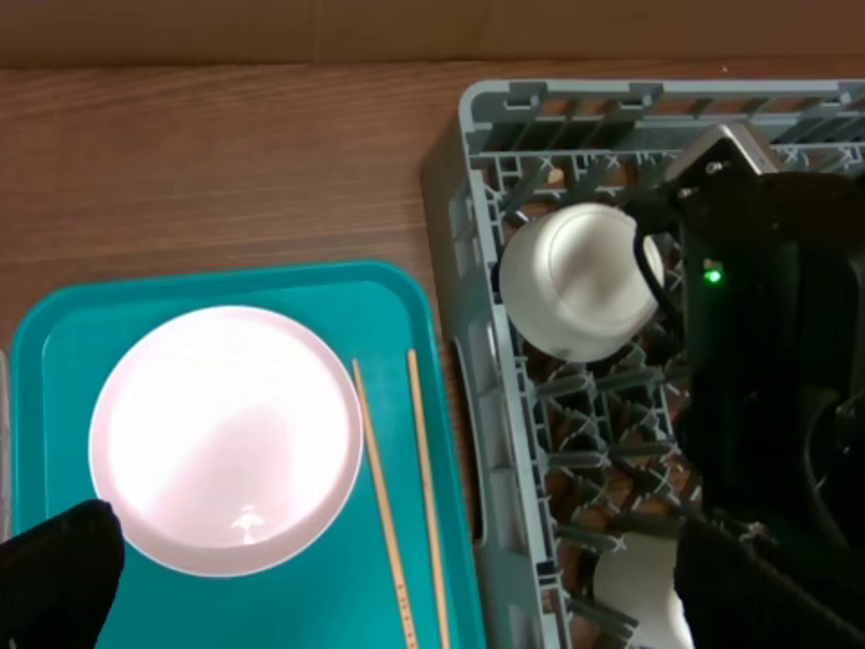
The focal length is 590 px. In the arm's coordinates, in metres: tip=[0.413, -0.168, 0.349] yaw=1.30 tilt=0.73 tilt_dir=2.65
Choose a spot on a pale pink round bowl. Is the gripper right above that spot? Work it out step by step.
Pale pink round bowl: at (226, 440)
Where the gripper would land: (308, 488)
Error right in the picture ≈ -0.061 m
Error up in the picture ≈ 0.033 m
Picture right, in the arm's axes = (cos(yaw), sin(yaw)) = (cos(1.30), sin(1.30)) = (0.267, 0.964)
Picture up, in the arm's axes = (-sin(yaw), cos(yaw)) = (-0.964, 0.267)
Move = error right × picture right + error up × picture up = -0.061 × (0.267, 0.964) + 0.033 × (-0.964, 0.267) = (-0.048, -0.050) m
Goal = tip + move = (0.413, -0.168) + (-0.048, -0.050) = (0.365, -0.218) m
Distance to move = √((-0.048)² + (-0.050)²) = 0.069 m
Lined up (within 0.02 m)? 0.069 ≥ 0.02, so no
